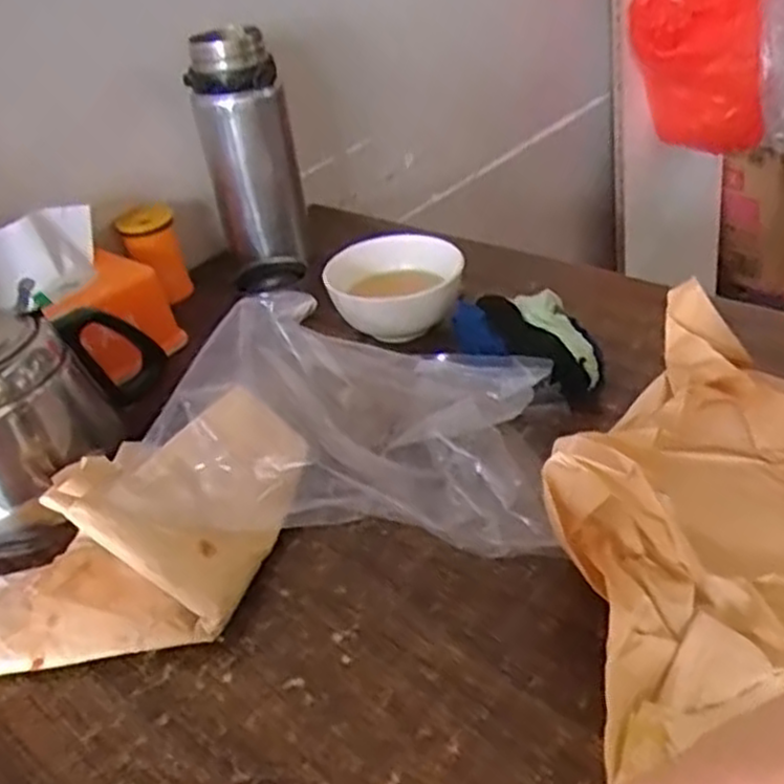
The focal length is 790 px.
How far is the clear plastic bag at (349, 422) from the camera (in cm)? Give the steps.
Edges: (146, 433), (556, 548)
Actual size: about 25.2 cm
Apparent size = sqrt((556 - 146)^2 + (548 - 433)^2) = 426 px
Depth = focal length * actual size / apparent size = 790 * 25.2 / 426 = 46.7 cm
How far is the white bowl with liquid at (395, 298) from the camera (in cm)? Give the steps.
Edges: (321, 277), (462, 277)
Actual size: about 11.4 cm
Apparent size = 462 - 321 = 141 px
Depth = focal length * actual size / apparent size = 790 * 11.4 / 141 = 63.9 cm
